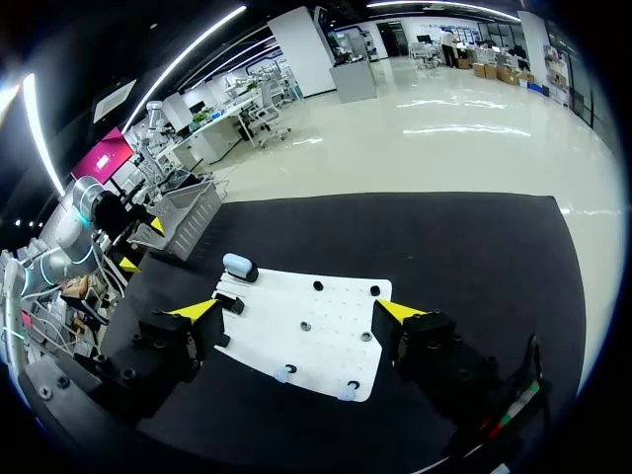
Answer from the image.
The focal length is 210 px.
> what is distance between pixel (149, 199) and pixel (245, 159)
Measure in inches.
62.4
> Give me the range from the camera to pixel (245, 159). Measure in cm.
297.5
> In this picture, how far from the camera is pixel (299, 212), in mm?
425
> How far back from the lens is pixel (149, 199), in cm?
183.8
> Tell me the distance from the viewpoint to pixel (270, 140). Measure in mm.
3171
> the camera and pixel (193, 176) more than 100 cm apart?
yes
